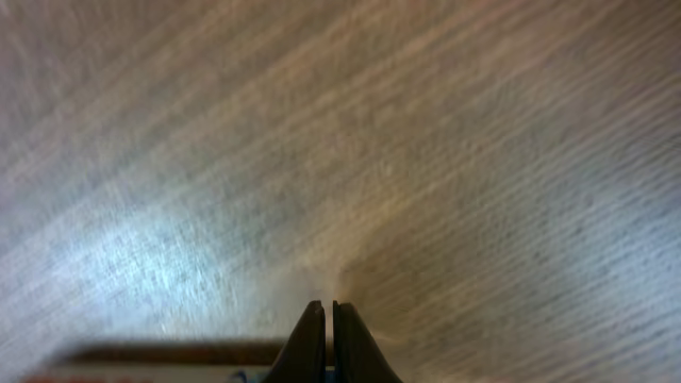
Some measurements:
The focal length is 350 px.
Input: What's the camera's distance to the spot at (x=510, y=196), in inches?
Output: That's 3.9 inches.
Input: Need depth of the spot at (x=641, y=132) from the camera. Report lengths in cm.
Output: The spot at (x=641, y=132) sits about 9.2 centimeters away.
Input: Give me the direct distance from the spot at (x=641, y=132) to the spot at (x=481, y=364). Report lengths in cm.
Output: 8.0 centimeters or so.
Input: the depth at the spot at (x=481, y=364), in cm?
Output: Roughly 10.5 centimeters.
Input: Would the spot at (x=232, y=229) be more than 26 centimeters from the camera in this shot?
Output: No
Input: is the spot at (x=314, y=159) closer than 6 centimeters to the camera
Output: No
